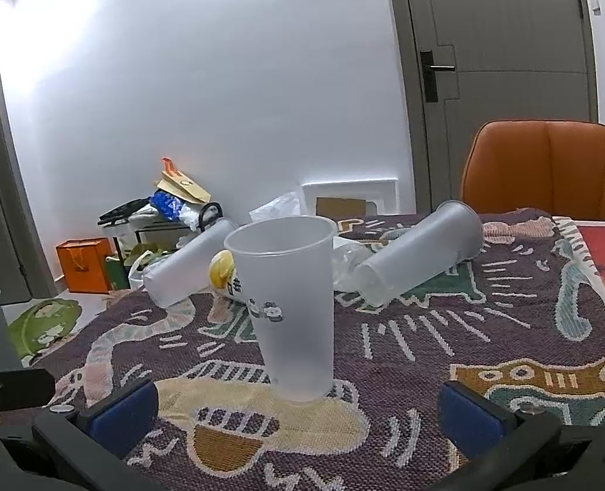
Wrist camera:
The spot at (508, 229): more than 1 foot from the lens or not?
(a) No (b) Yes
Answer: b
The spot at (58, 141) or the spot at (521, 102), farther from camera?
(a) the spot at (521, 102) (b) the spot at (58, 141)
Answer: b
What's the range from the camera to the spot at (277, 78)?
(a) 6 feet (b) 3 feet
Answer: a
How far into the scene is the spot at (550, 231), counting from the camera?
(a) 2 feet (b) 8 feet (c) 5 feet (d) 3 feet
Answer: a
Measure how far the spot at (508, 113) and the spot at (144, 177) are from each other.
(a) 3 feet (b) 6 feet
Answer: b
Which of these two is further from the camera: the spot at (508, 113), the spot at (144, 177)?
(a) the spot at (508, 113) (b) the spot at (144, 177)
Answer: b
